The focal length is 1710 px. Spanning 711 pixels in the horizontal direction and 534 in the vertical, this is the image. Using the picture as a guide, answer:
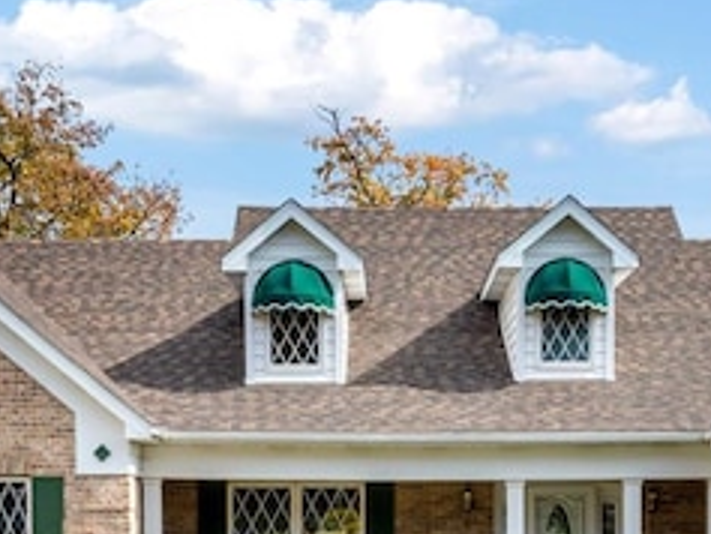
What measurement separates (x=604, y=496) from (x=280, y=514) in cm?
439

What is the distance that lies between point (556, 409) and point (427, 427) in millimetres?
1702

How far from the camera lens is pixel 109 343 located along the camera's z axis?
75.6 feet

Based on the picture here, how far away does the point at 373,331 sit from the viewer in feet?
76.9

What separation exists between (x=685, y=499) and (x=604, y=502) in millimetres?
1155

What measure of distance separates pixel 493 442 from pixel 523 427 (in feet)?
1.36

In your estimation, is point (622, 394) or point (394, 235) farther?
point (394, 235)

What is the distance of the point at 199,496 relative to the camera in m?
22.2

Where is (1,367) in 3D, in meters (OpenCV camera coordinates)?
(-4.01, 1.15, 19.52)

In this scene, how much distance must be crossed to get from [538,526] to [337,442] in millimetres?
3614

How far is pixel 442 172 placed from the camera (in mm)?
42639

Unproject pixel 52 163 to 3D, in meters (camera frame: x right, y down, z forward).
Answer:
(-7.13, -2.41, 40.91)

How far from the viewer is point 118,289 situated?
2427 centimetres

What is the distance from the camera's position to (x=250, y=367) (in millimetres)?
22133

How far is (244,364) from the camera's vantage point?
22.4m

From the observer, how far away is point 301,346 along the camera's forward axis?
22.3m

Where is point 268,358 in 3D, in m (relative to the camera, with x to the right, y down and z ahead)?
(-1.13, 1.19, 22.21)

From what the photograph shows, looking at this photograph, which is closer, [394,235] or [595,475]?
[595,475]

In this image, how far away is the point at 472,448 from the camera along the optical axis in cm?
2094

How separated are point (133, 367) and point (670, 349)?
7.16m
